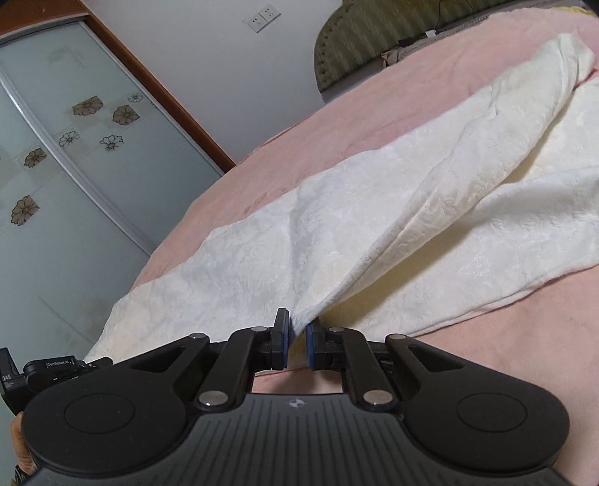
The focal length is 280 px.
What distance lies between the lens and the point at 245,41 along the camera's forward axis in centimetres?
124.9

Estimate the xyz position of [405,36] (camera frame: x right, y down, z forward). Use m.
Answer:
(0.539, -1.098, 1.037)

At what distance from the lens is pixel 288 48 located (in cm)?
125.0

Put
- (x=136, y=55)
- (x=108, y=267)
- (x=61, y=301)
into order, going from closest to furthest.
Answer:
(x=61, y=301)
(x=108, y=267)
(x=136, y=55)

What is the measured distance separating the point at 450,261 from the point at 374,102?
0.431m

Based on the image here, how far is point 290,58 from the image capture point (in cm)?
128.9

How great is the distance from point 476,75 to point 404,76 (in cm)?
22.2

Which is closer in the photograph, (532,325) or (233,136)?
(532,325)

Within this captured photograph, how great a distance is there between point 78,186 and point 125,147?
40.1 centimetres

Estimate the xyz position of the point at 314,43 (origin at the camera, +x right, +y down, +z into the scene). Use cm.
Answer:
(8.0, -113.0, 120.5)

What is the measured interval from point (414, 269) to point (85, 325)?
3.567ft

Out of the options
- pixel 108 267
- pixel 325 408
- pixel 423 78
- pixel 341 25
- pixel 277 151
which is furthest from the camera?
pixel 341 25

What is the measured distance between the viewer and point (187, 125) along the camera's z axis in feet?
5.306

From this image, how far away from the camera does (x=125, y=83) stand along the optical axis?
4.311 feet

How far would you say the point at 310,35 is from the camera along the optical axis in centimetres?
118.0

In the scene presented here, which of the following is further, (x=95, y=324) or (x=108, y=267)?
(x=108, y=267)

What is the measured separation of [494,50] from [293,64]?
1288 mm

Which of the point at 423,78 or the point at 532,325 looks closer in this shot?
the point at 532,325

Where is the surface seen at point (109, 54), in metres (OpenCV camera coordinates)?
(-1.314, -1.367, 1.219)

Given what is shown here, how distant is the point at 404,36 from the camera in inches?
40.83

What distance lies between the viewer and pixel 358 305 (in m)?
0.143

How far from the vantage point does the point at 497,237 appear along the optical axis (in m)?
0.122

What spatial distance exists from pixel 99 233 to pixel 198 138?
3.294 feet
